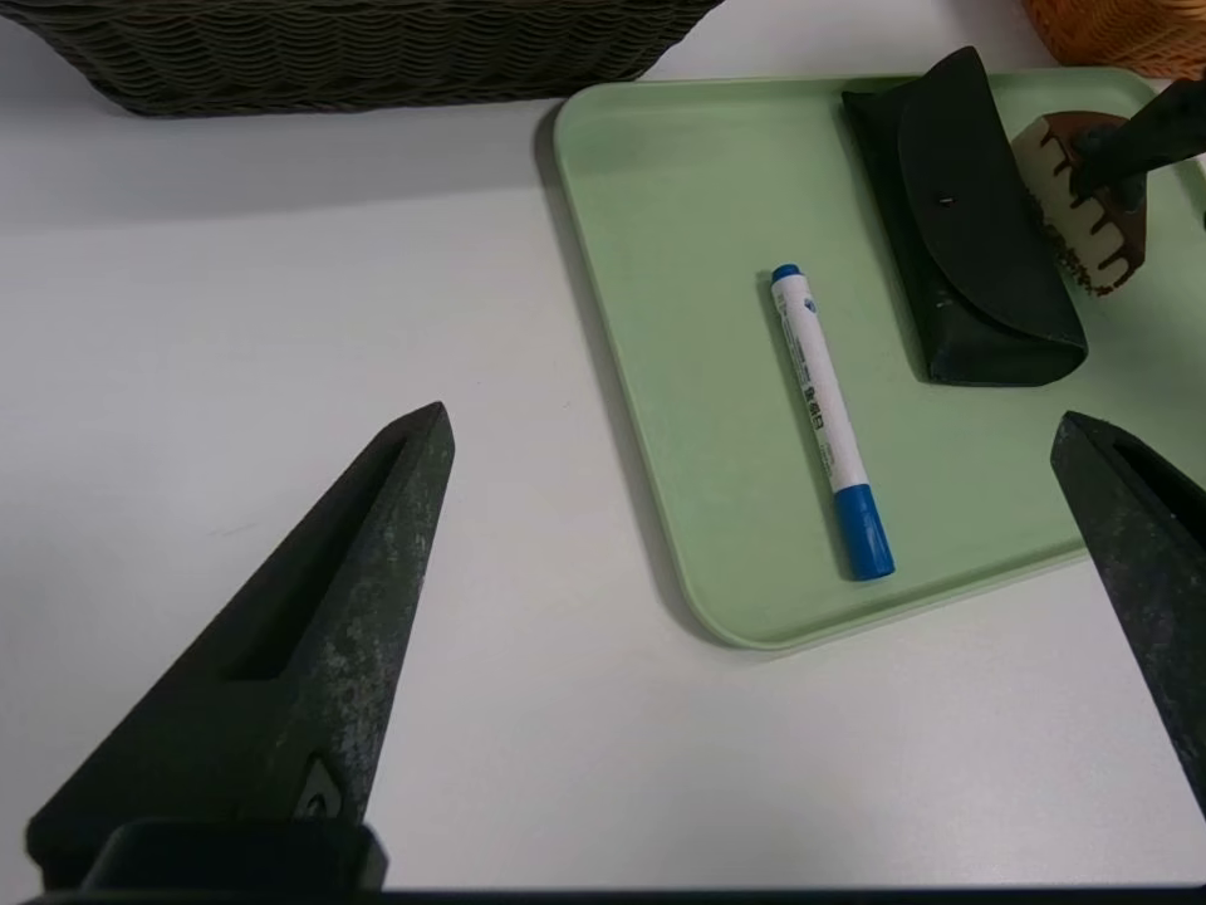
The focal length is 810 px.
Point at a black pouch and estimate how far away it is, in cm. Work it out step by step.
Pixel: (975, 259)
Edge pixels: (910, 84), (1017, 384)
Apparent size = sqrt((1017 - 910)^2 + (384 - 84)^2) = 319 px
Actual size ≈ 15.8 cm
Depth = focal length * actual size / apparent size = 810 * 15.8 / 319 = 40.1 cm
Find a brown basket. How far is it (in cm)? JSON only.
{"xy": [189, 58], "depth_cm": 29.3}
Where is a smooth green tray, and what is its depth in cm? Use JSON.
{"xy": [707, 165], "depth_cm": 39.3}
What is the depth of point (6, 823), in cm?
24.0
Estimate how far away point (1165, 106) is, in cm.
33.8
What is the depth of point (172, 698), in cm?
7.1
